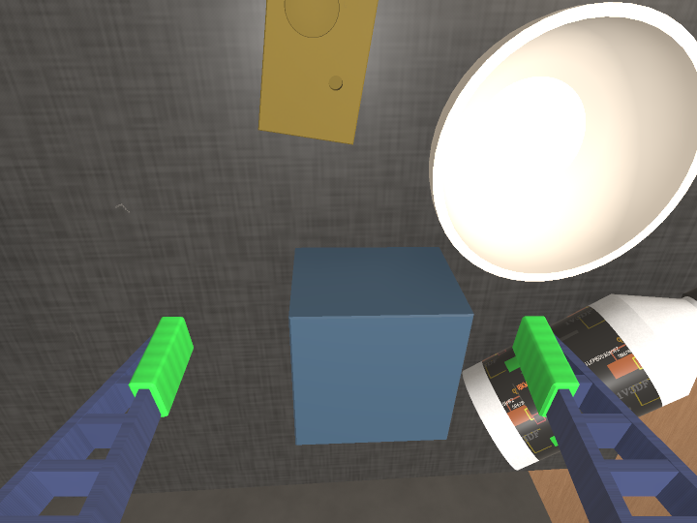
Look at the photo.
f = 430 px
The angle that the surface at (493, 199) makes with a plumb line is 52°.
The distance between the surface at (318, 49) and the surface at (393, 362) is 14.7 cm.
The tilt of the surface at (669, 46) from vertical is 5°.
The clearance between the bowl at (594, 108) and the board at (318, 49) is 3.7 cm.
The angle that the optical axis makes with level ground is 60°.
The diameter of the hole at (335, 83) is 0.6 cm.
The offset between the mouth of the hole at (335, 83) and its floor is 0.5 cm.
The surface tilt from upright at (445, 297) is 0°.
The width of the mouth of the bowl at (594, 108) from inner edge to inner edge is 11.0 cm.
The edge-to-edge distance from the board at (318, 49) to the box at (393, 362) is 6.4 cm.
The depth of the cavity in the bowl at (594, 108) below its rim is 4.3 cm.
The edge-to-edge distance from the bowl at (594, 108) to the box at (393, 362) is 1.5 cm.
